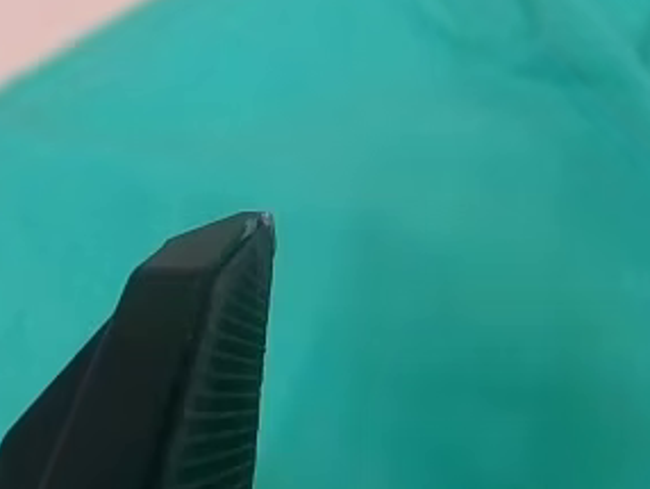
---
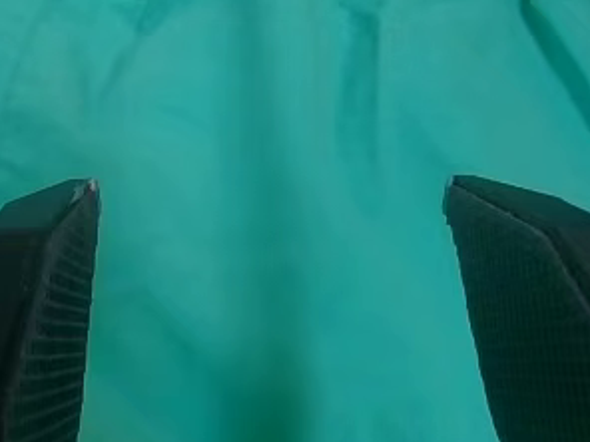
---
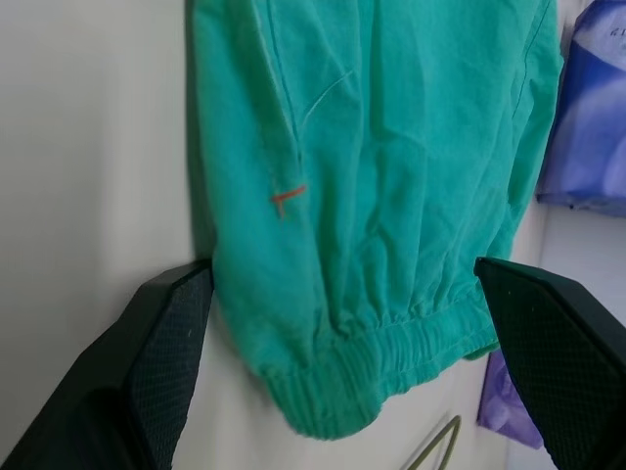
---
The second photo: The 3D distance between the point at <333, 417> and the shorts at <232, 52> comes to 0.09 metres.
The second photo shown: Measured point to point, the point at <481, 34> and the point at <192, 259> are 0.11 metres apart.
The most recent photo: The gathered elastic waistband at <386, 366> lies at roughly 0.13 metres from the camera.
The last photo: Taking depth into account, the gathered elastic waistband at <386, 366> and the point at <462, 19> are 0.14 metres apart.
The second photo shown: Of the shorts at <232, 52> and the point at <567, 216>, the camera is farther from the shorts at <232, 52>.
